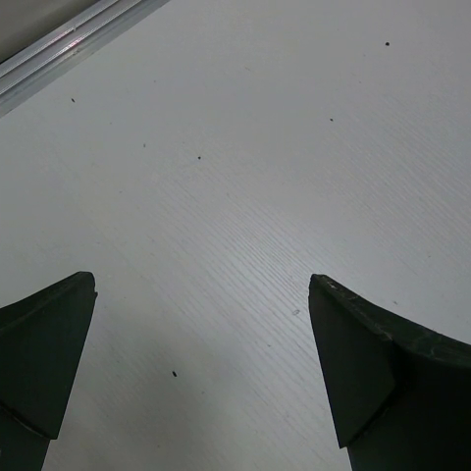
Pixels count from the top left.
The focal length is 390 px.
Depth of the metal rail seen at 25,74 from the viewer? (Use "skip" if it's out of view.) 31.9 cm
